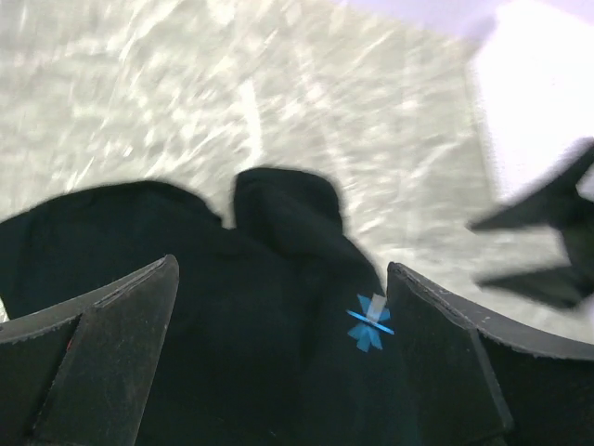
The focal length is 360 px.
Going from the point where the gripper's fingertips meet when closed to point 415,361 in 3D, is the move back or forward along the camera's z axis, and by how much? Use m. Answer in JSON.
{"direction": "back", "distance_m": 0.035}

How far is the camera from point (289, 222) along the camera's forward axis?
1.273 ft

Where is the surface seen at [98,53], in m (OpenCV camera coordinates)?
(-0.214, -0.187, 0.391)

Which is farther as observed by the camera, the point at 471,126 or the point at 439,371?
the point at 471,126

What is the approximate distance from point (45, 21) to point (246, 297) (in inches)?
13.93

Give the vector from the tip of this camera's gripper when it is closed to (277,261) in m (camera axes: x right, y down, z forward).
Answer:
(-0.012, 0.019, 0.224)

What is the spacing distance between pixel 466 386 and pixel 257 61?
474 millimetres

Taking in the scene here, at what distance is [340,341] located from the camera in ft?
1.135

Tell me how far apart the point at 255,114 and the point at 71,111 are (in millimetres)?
201

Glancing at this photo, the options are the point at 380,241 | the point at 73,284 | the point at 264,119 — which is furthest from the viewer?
the point at 380,241

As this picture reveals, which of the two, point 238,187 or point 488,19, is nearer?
point 238,187

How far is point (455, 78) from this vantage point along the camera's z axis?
25.18 inches

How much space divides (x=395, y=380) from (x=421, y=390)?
0.295m

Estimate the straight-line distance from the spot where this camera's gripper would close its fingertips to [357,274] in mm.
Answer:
228

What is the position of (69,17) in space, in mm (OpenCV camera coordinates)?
(-243, -223, 385)

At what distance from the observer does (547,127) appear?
668mm

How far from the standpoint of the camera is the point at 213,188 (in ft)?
1.357

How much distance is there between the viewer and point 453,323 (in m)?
0.087

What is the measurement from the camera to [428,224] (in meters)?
0.540

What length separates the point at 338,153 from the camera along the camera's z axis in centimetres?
49.7

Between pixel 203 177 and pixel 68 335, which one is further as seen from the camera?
pixel 203 177

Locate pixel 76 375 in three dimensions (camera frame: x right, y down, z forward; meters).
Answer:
(-0.050, 0.035, 0.082)

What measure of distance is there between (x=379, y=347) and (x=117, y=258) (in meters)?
0.272

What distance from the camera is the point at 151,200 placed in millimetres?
379

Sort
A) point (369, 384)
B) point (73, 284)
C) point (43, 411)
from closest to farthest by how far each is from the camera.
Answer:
point (43, 411) < point (73, 284) < point (369, 384)

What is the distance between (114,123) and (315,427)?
374 millimetres

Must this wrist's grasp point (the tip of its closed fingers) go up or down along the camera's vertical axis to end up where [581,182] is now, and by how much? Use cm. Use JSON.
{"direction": "up", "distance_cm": 5.1}
